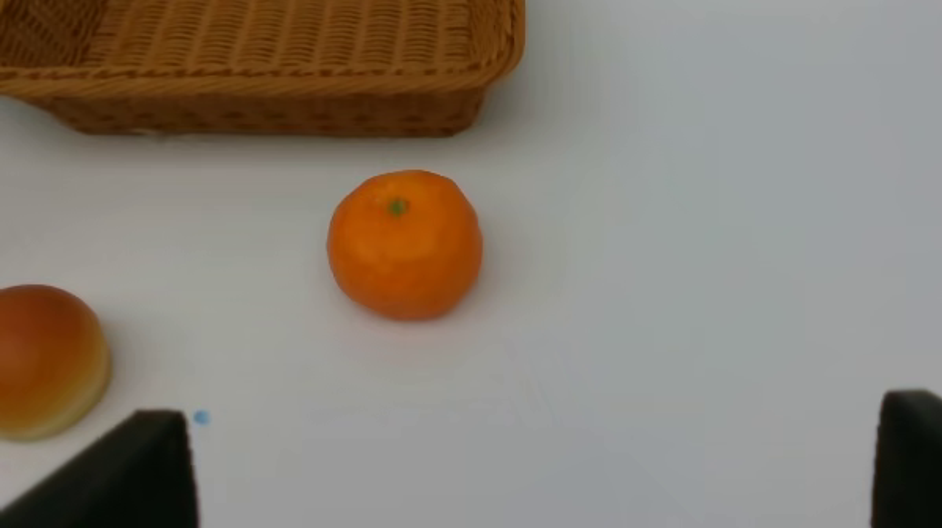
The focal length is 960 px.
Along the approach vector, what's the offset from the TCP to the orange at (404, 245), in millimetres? around 291 mm
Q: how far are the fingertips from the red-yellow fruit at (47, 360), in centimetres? around 32.7 cm
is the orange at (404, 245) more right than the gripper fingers no
